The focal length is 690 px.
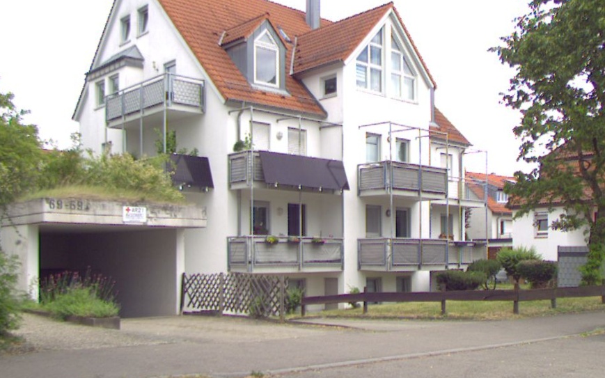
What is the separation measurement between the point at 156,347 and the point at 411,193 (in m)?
17.7

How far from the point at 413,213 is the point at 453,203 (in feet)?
13.6

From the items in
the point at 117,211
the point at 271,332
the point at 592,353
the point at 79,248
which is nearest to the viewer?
the point at 592,353

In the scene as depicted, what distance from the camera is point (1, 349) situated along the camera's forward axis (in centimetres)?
839

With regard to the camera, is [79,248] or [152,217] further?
[79,248]

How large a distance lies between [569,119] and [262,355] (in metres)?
13.4

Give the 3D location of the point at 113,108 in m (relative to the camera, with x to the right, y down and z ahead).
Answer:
(-7.18, -2.94, 26.84)

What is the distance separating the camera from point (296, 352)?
961 centimetres

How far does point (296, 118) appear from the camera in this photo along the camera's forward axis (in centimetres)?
2593

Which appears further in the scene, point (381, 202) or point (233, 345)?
point (381, 202)

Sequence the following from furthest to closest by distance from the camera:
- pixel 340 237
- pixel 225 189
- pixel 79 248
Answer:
pixel 340 237 → pixel 225 189 → pixel 79 248

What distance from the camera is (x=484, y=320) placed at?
14.4 metres

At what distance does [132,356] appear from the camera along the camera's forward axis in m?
8.56

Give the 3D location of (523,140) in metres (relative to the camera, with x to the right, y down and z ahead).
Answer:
(6.84, -1.42, 21.44)

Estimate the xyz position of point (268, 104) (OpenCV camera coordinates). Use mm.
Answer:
(-1184, -2818, 24590)

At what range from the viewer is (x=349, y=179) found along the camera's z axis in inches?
1015

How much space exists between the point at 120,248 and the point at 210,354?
1195cm

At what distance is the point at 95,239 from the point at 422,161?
45.1 feet

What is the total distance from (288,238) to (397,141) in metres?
7.17

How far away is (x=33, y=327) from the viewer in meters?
11.5

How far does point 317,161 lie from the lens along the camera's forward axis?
79.9 ft

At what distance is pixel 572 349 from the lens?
35.2 ft

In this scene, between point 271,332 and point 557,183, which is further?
point 557,183
